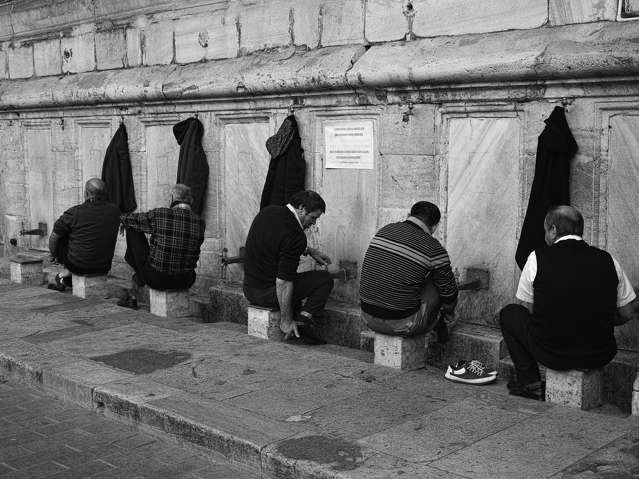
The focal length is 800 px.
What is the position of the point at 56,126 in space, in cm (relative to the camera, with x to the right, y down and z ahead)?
(-371, -159, 1143)

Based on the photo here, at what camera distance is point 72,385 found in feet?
19.4

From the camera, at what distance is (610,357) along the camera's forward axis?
515cm

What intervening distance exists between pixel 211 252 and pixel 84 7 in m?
4.03

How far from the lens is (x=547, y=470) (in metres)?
4.06

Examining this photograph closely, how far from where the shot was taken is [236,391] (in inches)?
220

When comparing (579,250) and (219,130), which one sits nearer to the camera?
(579,250)

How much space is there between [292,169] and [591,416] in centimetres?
404

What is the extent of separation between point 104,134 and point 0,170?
9.83 ft

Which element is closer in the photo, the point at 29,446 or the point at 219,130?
the point at 29,446

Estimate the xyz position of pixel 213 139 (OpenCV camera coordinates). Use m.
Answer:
(-1.19, -1.12, 9.06)

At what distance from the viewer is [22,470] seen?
185 inches

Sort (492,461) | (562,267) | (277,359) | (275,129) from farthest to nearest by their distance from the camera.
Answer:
(275,129) → (277,359) → (562,267) → (492,461)

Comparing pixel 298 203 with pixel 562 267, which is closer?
pixel 562 267

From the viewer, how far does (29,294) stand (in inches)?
378

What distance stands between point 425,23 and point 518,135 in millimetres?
1400

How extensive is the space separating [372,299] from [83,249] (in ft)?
14.1

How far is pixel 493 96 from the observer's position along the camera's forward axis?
644 cm

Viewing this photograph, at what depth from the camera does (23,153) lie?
1219 centimetres

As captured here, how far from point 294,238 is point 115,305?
2860 mm

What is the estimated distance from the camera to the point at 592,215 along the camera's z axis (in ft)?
19.6

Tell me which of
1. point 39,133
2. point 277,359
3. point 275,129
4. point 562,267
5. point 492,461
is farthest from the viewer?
point 39,133

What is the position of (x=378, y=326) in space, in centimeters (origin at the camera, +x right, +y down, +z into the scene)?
(46, 67, 617)
